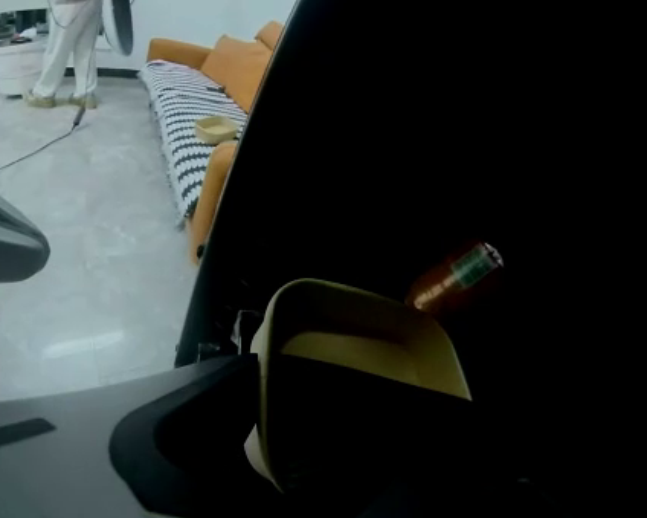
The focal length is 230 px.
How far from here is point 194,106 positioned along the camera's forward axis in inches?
28.31

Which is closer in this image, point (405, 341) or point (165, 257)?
point (405, 341)

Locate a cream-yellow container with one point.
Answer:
(356,376)

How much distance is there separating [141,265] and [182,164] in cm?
36.0

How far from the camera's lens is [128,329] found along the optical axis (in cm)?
49.4

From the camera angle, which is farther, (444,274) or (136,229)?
(136,229)

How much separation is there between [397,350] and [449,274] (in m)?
0.087

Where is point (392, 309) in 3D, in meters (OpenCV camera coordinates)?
(0.052, 0.037, 0.173)

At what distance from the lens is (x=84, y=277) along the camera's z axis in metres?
0.467

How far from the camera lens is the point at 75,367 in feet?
1.182

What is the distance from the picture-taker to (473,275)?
19.9cm

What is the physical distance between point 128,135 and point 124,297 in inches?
36.42

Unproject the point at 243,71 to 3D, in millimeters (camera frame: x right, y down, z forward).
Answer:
(-362, -947, 893)

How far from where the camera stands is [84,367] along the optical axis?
37.7 centimetres

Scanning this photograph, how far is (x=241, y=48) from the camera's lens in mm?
901

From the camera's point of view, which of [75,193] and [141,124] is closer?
[75,193]

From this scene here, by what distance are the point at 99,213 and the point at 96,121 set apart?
0.746m

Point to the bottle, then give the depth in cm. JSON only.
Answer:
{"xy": [457, 278], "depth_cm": 20.9}

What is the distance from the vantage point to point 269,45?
89.1 centimetres
